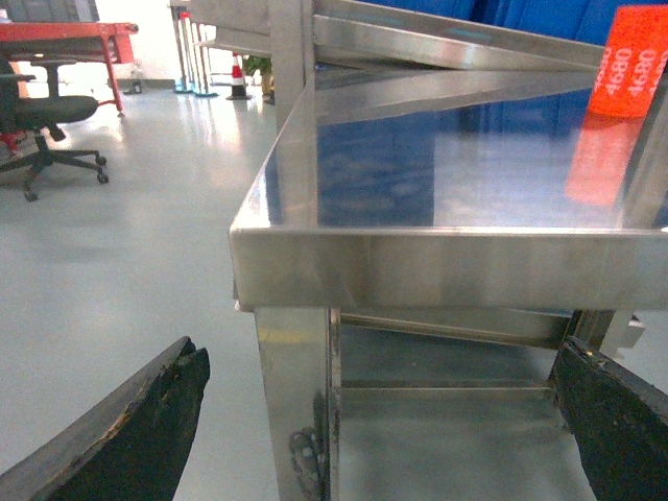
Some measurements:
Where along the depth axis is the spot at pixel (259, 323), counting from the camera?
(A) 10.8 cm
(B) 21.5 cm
(B) 21.5 cm
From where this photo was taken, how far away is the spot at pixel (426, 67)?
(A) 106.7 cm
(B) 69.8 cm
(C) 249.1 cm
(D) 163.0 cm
(B) 69.8 cm
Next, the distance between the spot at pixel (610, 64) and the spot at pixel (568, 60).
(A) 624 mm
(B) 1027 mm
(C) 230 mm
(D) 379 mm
(D) 379 mm
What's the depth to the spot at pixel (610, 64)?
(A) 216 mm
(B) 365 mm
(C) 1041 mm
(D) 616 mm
(B) 365 mm
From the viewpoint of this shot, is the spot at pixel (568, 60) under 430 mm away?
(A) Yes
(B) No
(B) No
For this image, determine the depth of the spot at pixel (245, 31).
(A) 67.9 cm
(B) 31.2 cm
(A) 67.9 cm
